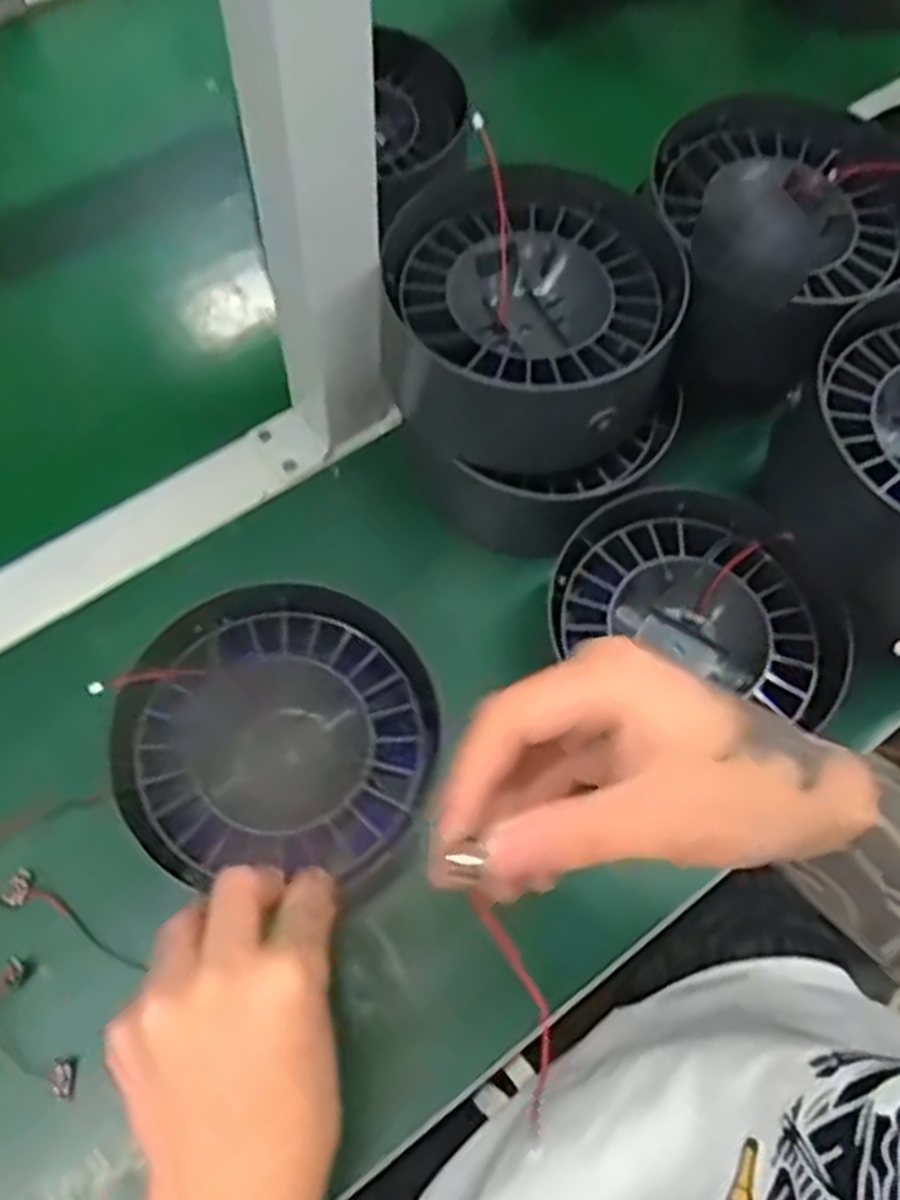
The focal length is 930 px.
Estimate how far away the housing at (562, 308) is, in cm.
45.2
